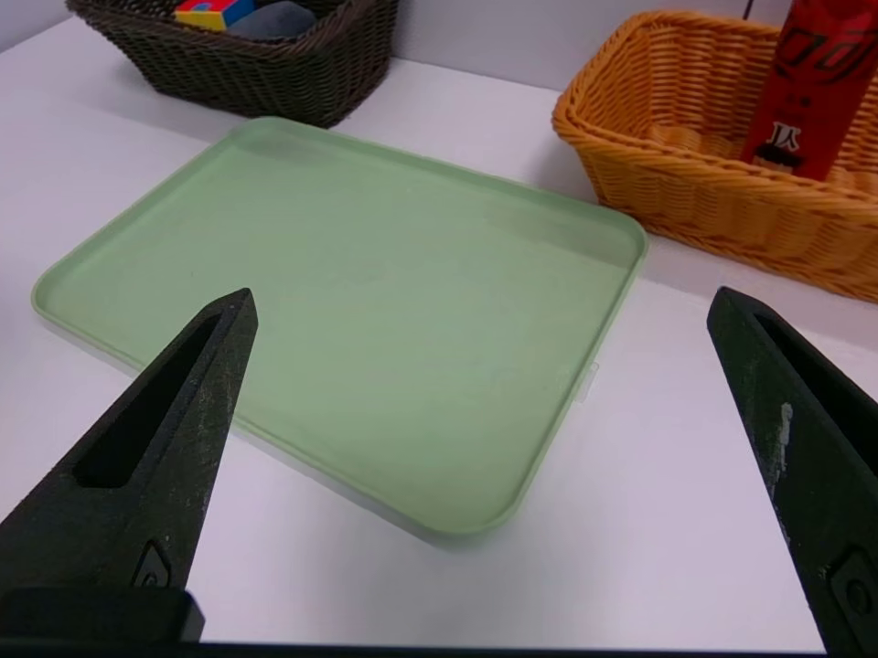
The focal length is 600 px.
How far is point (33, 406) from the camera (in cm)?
37.5
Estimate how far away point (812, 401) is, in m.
0.086
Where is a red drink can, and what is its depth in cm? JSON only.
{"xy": [837, 30], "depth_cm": 32.4}
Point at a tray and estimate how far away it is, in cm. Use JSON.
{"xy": [434, 275], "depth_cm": 41.5}
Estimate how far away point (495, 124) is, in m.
0.534
